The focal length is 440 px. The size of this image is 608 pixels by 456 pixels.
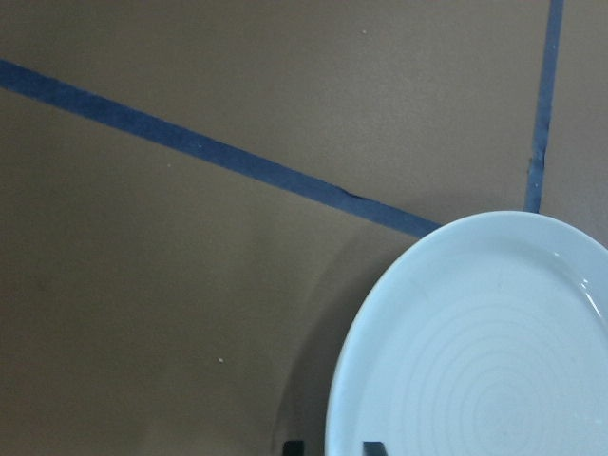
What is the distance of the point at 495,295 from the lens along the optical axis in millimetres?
206

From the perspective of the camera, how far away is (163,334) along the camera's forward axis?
0.16 meters

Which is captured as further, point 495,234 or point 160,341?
point 495,234

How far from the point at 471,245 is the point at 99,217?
0.15 metres

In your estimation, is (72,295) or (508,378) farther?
(508,378)

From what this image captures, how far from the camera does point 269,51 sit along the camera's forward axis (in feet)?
0.64

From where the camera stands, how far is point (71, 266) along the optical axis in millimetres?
158

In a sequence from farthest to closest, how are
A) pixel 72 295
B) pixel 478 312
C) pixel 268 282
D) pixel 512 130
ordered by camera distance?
pixel 512 130 > pixel 478 312 > pixel 268 282 > pixel 72 295

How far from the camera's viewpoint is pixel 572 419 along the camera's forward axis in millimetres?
210

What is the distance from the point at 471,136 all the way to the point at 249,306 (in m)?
0.14

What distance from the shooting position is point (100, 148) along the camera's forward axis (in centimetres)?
16.7

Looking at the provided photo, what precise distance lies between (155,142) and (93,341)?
0.08m

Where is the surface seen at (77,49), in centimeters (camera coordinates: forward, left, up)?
(17.0, 8.8, 7.0)

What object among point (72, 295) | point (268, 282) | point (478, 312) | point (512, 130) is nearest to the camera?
point (72, 295)

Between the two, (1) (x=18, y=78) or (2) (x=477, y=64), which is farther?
(2) (x=477, y=64)

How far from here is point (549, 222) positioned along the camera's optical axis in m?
0.21

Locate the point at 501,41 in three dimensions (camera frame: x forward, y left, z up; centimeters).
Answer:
(23.6, -10.5, 10.2)

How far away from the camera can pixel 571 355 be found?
216 mm

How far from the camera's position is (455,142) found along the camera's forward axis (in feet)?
0.71

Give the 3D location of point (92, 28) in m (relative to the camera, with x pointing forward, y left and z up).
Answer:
(0.173, 0.083, 0.080)

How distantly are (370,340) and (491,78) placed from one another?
15.2 centimetres

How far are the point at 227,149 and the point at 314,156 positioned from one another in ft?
0.12

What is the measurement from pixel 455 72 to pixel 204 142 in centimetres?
13.3
